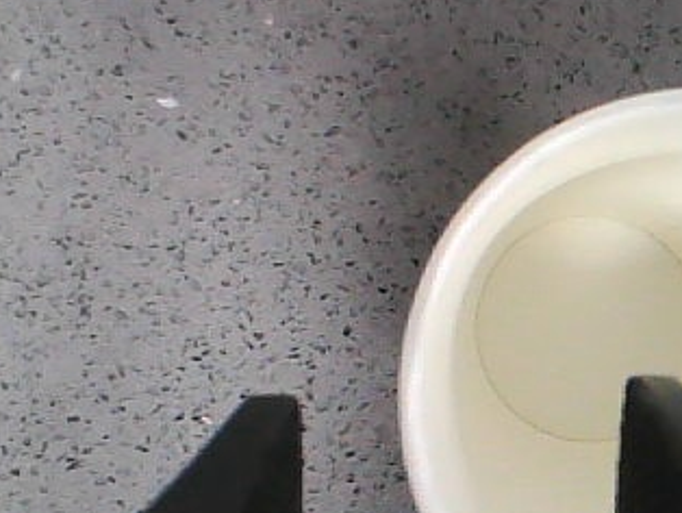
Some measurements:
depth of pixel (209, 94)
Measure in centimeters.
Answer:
28.6 centimeters.
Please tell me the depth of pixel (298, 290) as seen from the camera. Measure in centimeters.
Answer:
28.4 centimeters.
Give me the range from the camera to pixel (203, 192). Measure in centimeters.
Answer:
28.6 centimeters.
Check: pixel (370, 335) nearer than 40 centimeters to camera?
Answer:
Yes.
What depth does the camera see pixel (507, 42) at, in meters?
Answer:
0.280 meters.
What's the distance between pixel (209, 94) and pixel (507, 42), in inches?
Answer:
3.1 inches.
